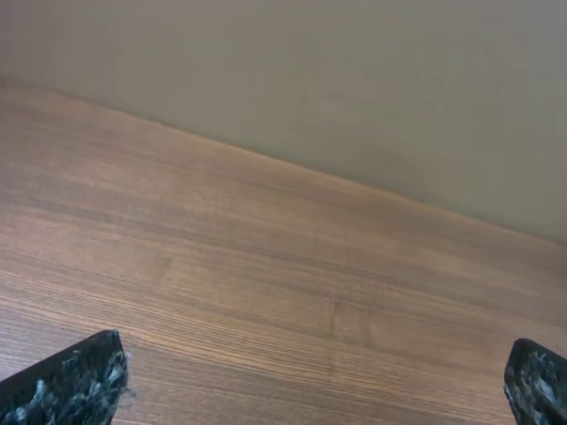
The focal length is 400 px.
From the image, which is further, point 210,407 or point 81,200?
point 81,200

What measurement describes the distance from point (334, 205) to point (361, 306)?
7.56 inches

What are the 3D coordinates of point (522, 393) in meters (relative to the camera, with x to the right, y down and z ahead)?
(0.053, 0.041, 0.084)

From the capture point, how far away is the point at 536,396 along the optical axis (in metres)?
0.078

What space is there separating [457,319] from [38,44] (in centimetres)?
66.9

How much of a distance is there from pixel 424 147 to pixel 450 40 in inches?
6.25

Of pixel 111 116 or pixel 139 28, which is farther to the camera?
pixel 111 116

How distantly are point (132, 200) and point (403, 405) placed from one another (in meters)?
0.343

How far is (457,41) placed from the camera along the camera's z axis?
527 mm

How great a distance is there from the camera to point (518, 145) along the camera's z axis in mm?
591

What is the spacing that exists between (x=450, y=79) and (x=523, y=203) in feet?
0.847

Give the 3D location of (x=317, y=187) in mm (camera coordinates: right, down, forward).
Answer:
(52, -36, 593)

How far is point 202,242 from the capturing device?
427mm

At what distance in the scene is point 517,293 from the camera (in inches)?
19.50

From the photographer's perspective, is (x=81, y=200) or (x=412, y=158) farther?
(x=412, y=158)

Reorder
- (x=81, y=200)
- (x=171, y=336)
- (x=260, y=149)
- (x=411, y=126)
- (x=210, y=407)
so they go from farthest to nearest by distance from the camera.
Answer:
(x=260, y=149) → (x=411, y=126) → (x=81, y=200) → (x=171, y=336) → (x=210, y=407)

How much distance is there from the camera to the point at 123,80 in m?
0.613

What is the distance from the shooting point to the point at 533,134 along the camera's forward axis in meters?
0.580

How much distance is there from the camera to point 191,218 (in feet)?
1.491

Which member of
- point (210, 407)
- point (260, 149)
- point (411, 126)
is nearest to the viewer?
point (210, 407)

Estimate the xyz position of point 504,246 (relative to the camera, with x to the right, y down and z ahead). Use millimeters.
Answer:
(347, 54, 594)

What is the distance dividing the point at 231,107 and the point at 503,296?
18.34 inches

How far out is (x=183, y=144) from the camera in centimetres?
59.4
